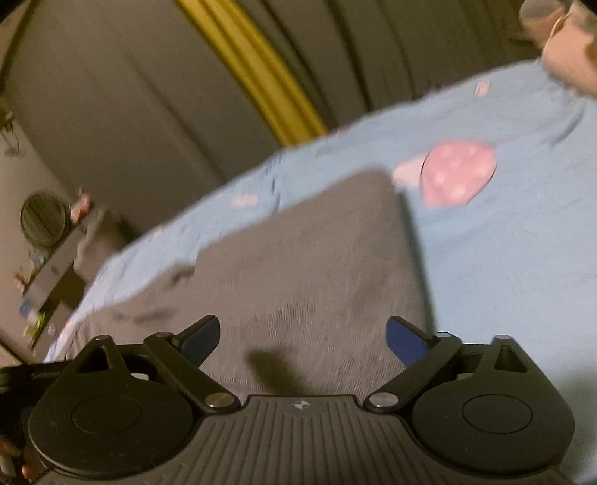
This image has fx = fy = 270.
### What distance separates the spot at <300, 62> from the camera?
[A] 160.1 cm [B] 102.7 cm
[B] 102.7 cm

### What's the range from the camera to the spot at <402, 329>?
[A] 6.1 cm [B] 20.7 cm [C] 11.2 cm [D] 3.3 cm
[C] 11.2 cm

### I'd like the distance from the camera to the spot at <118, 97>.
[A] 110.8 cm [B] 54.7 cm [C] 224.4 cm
[A] 110.8 cm

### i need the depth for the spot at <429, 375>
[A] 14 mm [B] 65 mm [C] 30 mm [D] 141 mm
[B] 65 mm

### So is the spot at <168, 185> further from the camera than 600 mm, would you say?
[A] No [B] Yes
[B] Yes

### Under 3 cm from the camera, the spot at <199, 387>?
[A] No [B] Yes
[A] No

